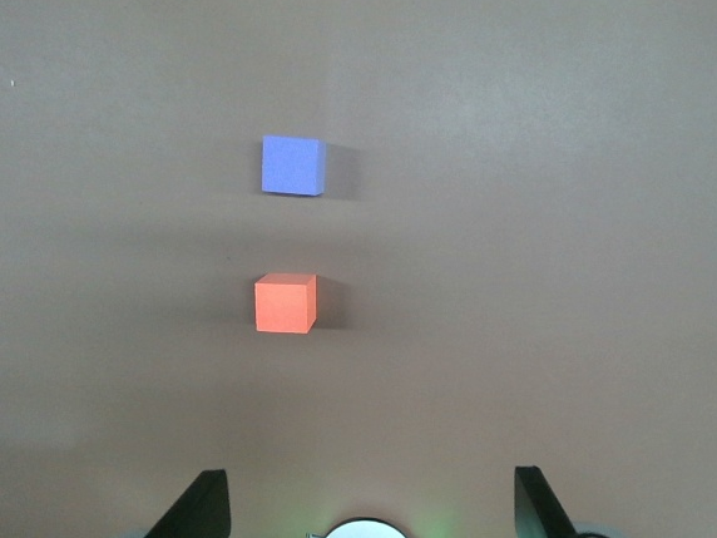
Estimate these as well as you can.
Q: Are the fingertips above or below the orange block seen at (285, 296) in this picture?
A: In the picture, the fingertips are below the orange block seen at (285, 296).
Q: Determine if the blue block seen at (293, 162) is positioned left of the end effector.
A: yes
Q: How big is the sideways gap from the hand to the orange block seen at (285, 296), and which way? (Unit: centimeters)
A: 12.6 centimeters to the left to line up with the orange block seen at (285, 296).
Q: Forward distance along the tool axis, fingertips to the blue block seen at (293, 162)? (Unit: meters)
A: 0.387 meters along the approach axis.
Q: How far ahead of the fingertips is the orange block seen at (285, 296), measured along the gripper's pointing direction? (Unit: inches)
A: 16.3 inches along the approach axis.
